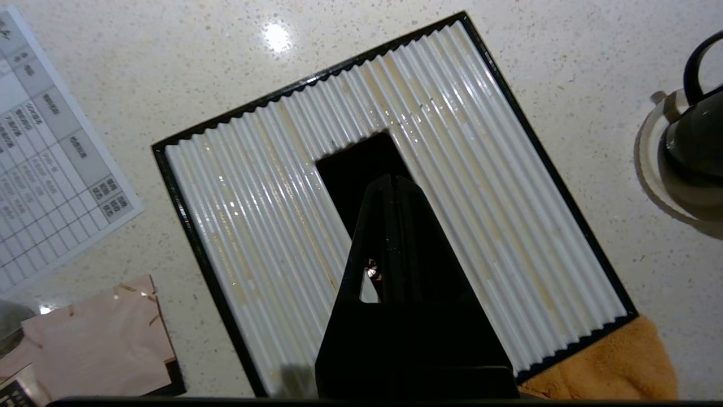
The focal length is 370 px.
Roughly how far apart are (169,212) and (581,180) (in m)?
0.32

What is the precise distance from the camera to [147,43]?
30.0 centimetres

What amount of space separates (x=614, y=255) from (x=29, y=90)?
1.570ft

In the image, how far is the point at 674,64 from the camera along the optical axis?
31.1cm

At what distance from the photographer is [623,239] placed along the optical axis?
0.941ft

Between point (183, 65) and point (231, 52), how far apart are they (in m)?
0.04

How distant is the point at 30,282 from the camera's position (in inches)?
10.57

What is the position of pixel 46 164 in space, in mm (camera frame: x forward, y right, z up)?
(282, -244, 34)

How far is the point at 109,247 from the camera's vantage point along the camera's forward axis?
0.900 ft

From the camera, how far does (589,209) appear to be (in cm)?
29.0

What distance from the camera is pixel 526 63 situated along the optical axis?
0.30 meters

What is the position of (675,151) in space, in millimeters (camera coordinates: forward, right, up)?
(288, 248, 45)

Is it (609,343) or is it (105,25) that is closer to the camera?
(609,343)

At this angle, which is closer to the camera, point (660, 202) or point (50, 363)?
point (50, 363)

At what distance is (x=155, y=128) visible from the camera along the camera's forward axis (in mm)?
290

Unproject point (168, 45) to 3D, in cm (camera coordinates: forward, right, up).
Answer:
(30.0, -15.9, 13.4)

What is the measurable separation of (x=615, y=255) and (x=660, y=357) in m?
0.07

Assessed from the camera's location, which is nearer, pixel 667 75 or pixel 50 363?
pixel 50 363

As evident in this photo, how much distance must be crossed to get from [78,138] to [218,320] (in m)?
0.18

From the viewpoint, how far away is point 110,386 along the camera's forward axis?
24.9cm

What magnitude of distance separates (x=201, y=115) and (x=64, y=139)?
0.11 metres
